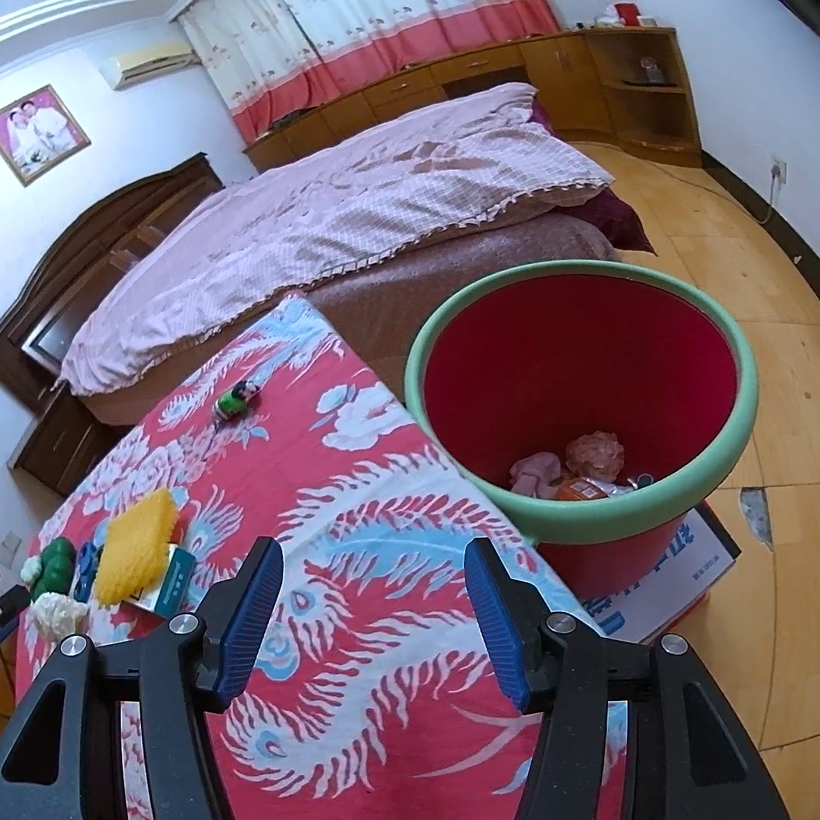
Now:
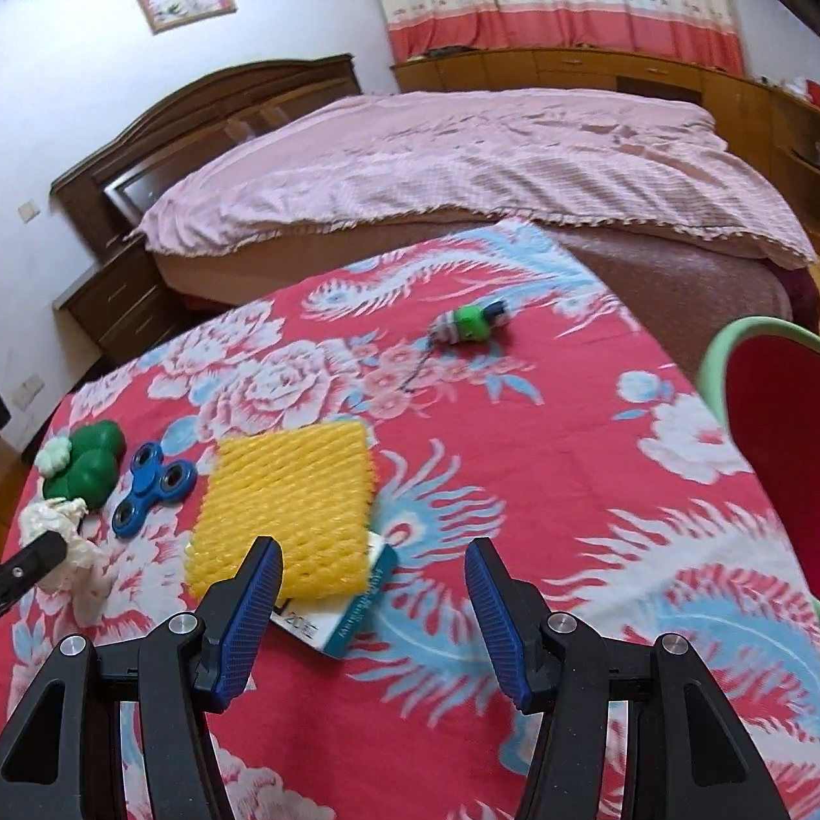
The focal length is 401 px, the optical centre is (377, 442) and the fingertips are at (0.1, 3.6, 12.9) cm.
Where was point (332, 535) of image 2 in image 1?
[144, 549]
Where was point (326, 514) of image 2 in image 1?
[143, 540]
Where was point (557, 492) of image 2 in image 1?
[269, 490]
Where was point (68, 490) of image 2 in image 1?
[44, 587]
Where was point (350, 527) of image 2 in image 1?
[151, 545]
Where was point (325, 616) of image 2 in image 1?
[153, 594]
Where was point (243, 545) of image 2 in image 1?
[112, 574]
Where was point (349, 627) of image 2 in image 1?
[169, 599]
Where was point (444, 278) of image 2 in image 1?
[234, 370]
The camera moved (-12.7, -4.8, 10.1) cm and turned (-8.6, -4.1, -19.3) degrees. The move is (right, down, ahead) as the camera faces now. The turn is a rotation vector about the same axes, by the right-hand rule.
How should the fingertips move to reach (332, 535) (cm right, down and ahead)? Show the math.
Match in image 1: (144, 549)
Lens distortion: too large to triangulate
Depth by eye ≈ 13.3 cm
Right of the camera = (x - centre x) × depth / focal length = (332 - 377) × 13.3 / 401 = -1.5 cm
Down from the camera = (y - centre y) × depth / focal length = (535 - 442) × 13.3 / 401 = 3.1 cm
From the fingertips = (right, down, depth) - fingertips = (-1.5, 3.1, 13.3) - (0.1, 3.6, 12.9) = (-1.6, -0.5, 0.4) cm
Between the fingers? yes
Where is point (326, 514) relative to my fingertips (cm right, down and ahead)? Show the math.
Match in image 1: (143, 540)
Lens distortion: too large to triangulate
Depth by eye ≈ 13.9 cm
Right of the camera = (x - centre x) × depth / focal length = (326 - 377) × 13.9 / 401 = -1.8 cm
Down from the camera = (y - centre y) × depth / focal length = (514 - 442) × 13.9 / 401 = 2.5 cm
From the fingertips = (right, down, depth) - fingertips = (-1.8, 2.5, 13.9) - (0.1, 3.6, 12.9) = (-1.9, -1.1, 1.0) cm
Between the fingers? maybe
